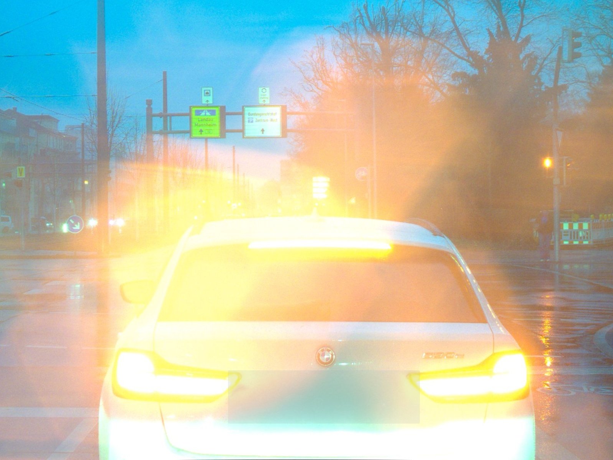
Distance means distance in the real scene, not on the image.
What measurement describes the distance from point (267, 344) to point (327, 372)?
25cm

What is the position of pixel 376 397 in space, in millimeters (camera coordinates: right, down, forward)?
(253, 607, 4803)

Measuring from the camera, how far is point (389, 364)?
4889mm

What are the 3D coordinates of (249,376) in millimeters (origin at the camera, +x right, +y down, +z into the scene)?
(-212, 539, 4863)

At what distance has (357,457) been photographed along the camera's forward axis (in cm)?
485

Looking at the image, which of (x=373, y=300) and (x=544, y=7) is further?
(x=544, y=7)

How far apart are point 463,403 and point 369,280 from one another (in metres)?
0.57

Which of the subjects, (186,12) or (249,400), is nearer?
(249,400)

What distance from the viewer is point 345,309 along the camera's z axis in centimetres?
491

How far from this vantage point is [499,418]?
16.0 feet

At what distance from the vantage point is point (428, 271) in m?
4.88

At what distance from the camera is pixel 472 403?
4.92m

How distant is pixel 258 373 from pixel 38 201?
44996 millimetres

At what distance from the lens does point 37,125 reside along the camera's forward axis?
48.6m

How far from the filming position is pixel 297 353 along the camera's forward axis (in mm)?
4870

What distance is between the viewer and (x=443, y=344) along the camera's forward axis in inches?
193

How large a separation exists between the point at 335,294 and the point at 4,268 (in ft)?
133

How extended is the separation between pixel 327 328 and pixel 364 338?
5.9 inches

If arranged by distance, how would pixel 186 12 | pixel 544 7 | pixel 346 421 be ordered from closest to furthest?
pixel 346 421 < pixel 544 7 < pixel 186 12

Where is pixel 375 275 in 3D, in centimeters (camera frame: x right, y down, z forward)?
(26, 17, 492)

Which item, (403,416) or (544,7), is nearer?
(403,416)

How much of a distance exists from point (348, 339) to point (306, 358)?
0.17m

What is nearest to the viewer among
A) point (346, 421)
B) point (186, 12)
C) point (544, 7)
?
point (346, 421)
